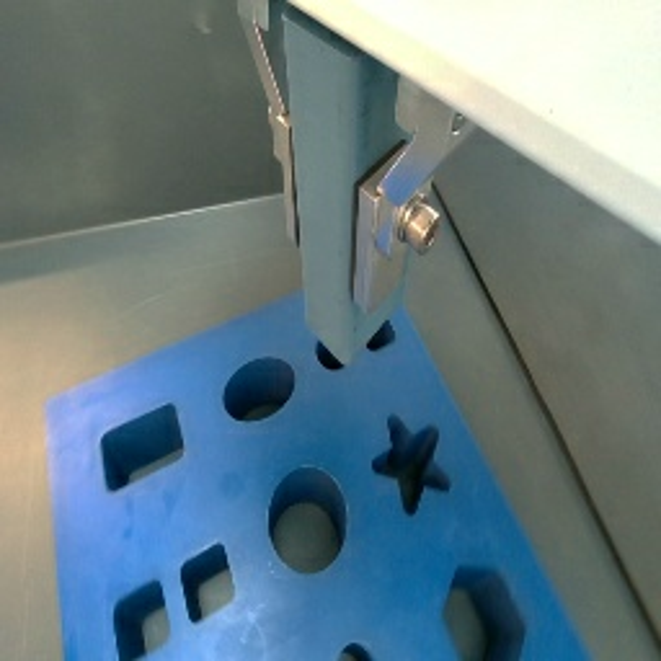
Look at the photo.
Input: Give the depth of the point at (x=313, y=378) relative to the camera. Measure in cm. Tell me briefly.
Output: Close to 26 centimeters.
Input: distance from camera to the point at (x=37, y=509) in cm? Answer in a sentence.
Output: It's about 26 centimeters away.
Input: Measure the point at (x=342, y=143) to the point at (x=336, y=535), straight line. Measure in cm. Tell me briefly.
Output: Around 20 centimeters.
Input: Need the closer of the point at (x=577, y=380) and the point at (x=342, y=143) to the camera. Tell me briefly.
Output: Should be the point at (x=342, y=143).
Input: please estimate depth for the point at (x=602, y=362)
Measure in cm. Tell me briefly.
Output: Around 29 centimeters.
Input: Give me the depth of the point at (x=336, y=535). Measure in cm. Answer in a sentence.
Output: The depth is 26 centimeters.
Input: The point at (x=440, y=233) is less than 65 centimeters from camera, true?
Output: yes
